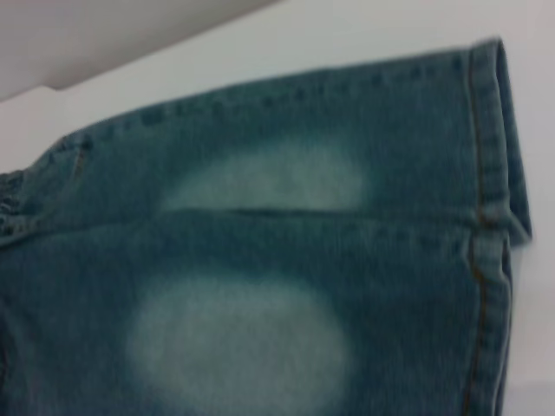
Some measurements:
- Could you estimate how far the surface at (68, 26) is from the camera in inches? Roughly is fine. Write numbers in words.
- Twenty-two inches.
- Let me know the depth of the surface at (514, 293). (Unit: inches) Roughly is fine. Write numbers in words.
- Eleven inches.
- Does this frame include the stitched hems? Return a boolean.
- True
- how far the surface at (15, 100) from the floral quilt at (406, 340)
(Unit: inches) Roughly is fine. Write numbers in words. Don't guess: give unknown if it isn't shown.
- unknown
